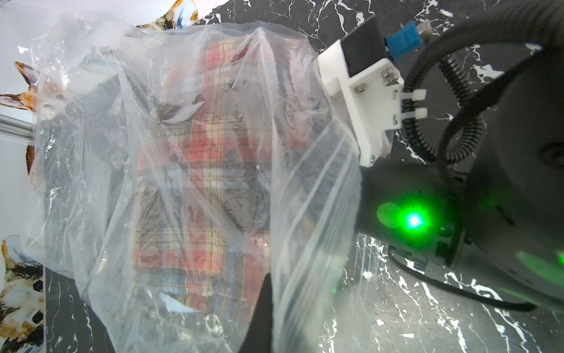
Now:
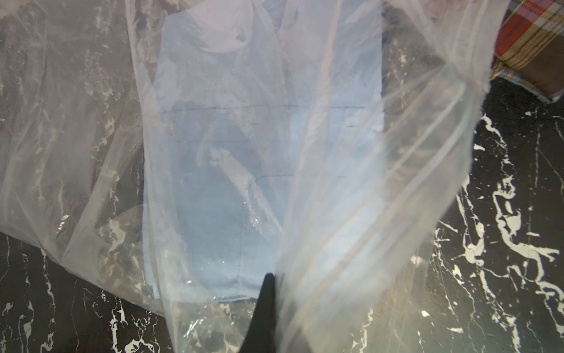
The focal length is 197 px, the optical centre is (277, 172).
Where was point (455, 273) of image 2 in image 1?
[401, 284]
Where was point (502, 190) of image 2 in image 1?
hidden
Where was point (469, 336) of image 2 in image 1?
[420, 341]
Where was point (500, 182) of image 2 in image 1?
hidden
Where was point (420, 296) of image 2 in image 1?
[374, 306]
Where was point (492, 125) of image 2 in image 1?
[416, 153]
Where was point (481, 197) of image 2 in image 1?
hidden
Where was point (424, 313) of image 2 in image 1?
[379, 322]
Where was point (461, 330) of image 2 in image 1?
[412, 335]
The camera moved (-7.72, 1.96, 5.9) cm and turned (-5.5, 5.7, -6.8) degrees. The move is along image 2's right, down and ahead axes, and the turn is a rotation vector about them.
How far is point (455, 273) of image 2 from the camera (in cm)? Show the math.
Match in image 1: (401, 284)
Lens distortion: small, but non-square pixels can throw off triangulation
Depth by eye ≈ 21.1 cm
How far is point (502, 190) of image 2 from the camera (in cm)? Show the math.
Match in image 1: hidden, so can't triangulate
Depth by eye ≈ 21.2 cm
